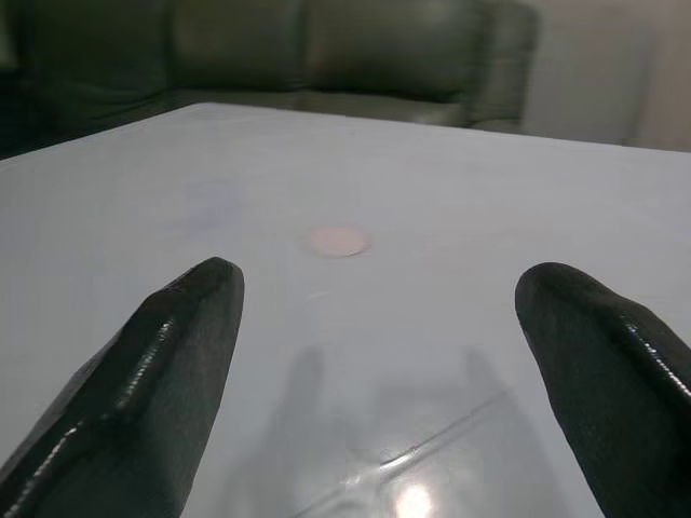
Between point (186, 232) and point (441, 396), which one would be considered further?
point (186, 232)

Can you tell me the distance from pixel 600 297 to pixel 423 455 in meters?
0.12

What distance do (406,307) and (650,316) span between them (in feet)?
0.60

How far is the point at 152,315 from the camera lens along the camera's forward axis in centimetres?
6.9

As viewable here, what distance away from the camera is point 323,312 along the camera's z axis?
0.809 feet

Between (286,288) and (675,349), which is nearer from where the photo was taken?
(675,349)

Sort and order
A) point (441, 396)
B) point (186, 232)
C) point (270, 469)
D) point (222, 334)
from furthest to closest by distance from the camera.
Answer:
point (186, 232) → point (441, 396) → point (270, 469) → point (222, 334)

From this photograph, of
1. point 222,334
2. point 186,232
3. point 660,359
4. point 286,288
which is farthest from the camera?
point 186,232

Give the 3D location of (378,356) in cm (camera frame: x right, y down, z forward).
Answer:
(1.6, 4.9, 21.7)

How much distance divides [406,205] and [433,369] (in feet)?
0.64

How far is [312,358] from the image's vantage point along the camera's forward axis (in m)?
0.21

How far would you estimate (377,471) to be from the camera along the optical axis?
16.4 cm

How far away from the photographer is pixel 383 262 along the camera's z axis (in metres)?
0.29

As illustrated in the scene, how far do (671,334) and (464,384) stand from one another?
0.14 metres

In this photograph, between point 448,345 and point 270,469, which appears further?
point 448,345

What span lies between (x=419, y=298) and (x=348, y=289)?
0.04 m

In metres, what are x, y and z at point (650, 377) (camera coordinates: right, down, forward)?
(0.043, 0.017, 0.062)

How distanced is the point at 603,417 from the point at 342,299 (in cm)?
19.2

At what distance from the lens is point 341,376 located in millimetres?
205

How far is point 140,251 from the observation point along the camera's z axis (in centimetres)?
29.8

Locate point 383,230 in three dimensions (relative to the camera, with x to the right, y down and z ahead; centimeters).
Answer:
(2.8, -2.1, 33.6)

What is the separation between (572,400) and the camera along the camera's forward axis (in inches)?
3.15

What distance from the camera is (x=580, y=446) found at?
78 mm
